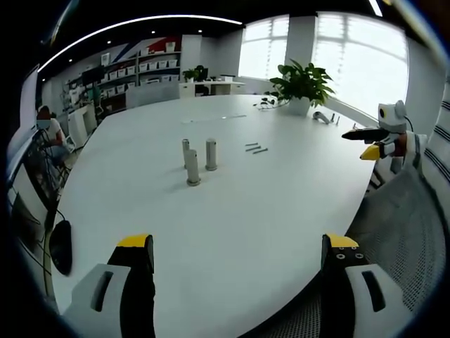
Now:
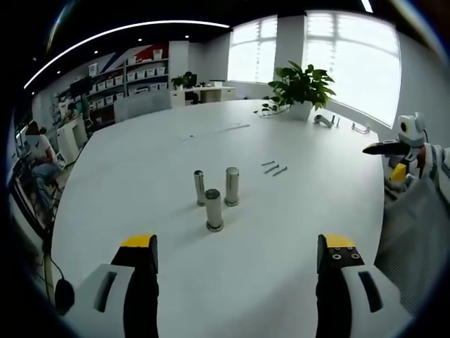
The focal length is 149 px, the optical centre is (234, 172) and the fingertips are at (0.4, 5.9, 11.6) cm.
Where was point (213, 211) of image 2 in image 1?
[190, 166]
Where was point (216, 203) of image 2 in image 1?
[193, 160]
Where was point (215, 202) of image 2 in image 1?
[192, 158]
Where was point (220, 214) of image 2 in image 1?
[197, 171]
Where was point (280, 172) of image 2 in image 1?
[261, 152]
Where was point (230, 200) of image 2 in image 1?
[209, 165]
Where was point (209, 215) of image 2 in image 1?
[188, 171]
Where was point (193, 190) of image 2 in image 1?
[183, 159]
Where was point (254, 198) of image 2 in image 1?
[232, 168]
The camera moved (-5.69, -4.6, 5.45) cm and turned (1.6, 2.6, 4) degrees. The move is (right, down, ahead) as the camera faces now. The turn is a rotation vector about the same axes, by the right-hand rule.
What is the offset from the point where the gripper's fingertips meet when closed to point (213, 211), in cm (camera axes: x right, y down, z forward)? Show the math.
In image 1: (190, 166)
Lens distortion: small
Without the rotation = (190, 166) rotated by (-1.6, -2.6, -4) degrees = (182, 173)
Shift in y = 173 - 211 = -38 px
Pixels from centre = 173 - 172 = 1 px
Depth = (focal length * move down - pixels from centre * move ahead) / shift = (149 * (-4.6) - 1 * 5.45) / (-38) = (-685.4 - 5.45) / (-38) = -690.85 / (-38) = 18.2 cm
Right of the camera ≈ -2.7 cm
Down from the camera ≈ 5.0 cm
Offset = (right, down, depth) - fingertips = (-2.7, 5.0, 18.2) - (0.4, 5.9, 11.6) = (-3.1, -0.9, 6.6) cm
Between the fingers? no
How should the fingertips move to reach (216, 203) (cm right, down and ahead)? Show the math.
In image 1: (193, 160)
Lens distortion: small
Without the rotation = (193, 160) rotated by (-1.6, -2.6, -4) degrees = (185, 167)
Shift in y = 167 - 203 = -36 px
Pixels from centre = 167 - 172 = -5 px
Depth = (focal length * move down - pixels from centre * move ahead) / shift = (149 * (-4.6) - (-5) * 5.45) / (-36) = (-685.4 - (-27.25)) / (-36) = -658.15 / (-36) = 18.3 cm
Right of the camera ≈ -2.2 cm
Down from the camera ≈ 4.0 cm
Offset = (right, down, depth) - fingertips = (-2.2, 4.0, 18.3) - (0.4, 5.9, 11.6) = (-2.6, -1.9, 6.7) cm
Between the fingers? no
